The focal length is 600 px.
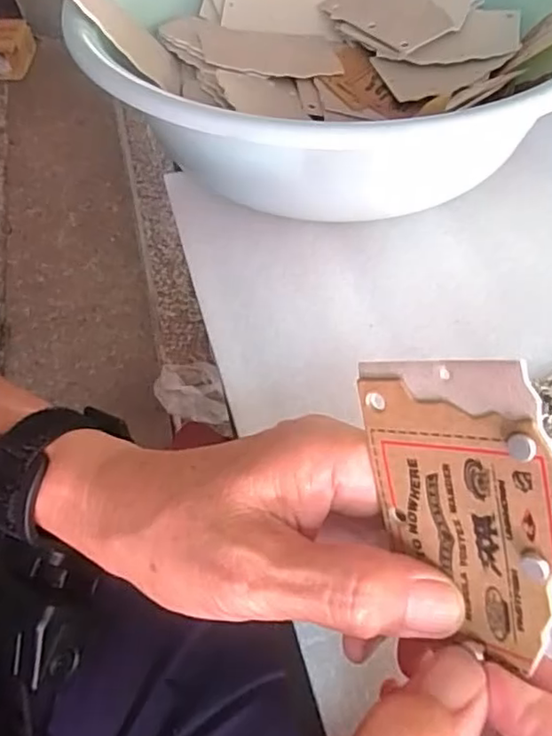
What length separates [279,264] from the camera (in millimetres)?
322

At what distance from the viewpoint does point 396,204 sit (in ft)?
0.96

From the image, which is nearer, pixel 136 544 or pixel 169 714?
pixel 136 544

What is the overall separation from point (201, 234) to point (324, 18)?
0.18m

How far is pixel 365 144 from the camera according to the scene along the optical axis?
0.23 m

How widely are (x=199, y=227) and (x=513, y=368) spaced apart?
9.05 inches

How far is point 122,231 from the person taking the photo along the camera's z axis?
1.34 metres

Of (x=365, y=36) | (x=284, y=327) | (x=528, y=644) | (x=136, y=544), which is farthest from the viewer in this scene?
(x=365, y=36)

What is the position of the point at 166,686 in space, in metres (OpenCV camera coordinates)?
(-0.062, 0.179, 0.378)

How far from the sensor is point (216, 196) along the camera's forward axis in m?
0.34

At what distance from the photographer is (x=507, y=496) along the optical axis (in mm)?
161

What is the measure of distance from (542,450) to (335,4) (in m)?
0.35

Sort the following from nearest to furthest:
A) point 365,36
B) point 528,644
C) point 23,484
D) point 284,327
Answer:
point 528,644
point 23,484
point 284,327
point 365,36

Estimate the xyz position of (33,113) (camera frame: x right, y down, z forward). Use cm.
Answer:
(-69.4, -74.1, 163.3)

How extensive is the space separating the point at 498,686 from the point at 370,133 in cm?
18.4

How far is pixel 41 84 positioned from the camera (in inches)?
66.98

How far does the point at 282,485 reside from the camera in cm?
18.9

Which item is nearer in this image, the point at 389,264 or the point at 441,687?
the point at 441,687

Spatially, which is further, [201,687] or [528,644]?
[201,687]

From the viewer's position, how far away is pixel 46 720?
36.9 centimetres

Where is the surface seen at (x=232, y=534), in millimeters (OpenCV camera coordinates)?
(-12, 46, 185)

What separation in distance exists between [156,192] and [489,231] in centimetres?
122.8

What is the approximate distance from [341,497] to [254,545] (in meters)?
0.03
